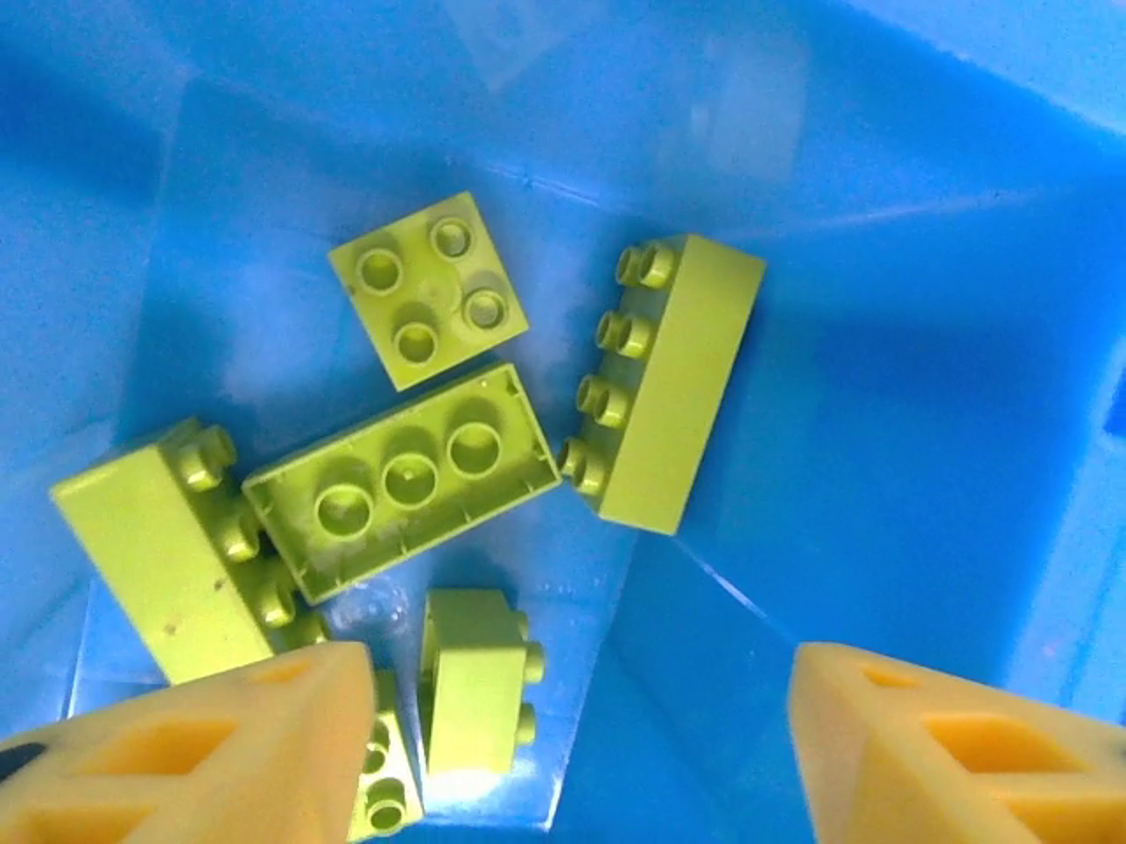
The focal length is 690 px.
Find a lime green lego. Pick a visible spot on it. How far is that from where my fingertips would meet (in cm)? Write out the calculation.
Where the fingertips would meet: at (581, 682), depth ≈ 9.3 cm
Lime green lego: at (428, 285), depth ≈ 14.1 cm
Ahead = object depth - fingertip depth = 14.1 - 9.3 = 4.8 cm
Right of the fingertips ≈ -3.1 cm
Down from the fingertips ≈ -6.3 cm
Straight-line distance = √(ahead² + right² + down²) = √(4.8² + (-3.1)² + (-6.3)²) = 8.5 cm
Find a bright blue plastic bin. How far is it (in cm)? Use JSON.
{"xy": [908, 496], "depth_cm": 10.6}
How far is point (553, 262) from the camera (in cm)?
16.4
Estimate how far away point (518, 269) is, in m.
0.162
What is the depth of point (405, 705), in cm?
17.9
